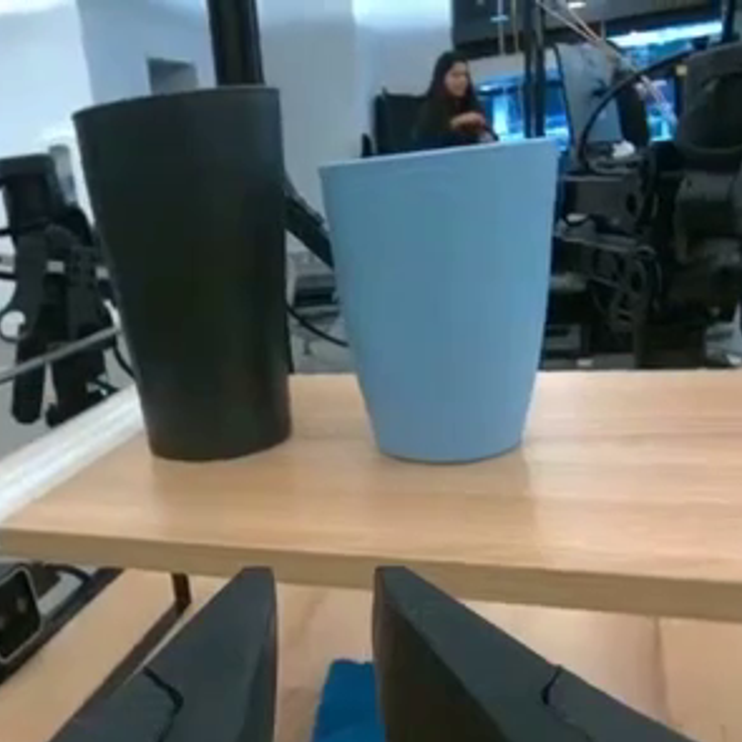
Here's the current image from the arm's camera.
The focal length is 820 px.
### Direction check: does moving the black cup at column 182, row 164 to the blue cup at column 441, row 215 mean going left or right in the image?
right

### In terms of width, is the black cup at column 182, row 164 smaller than 2.8 cm?
No.

### Is the blue cup at column 441, row 215 less than 10 cm wide?
Yes.

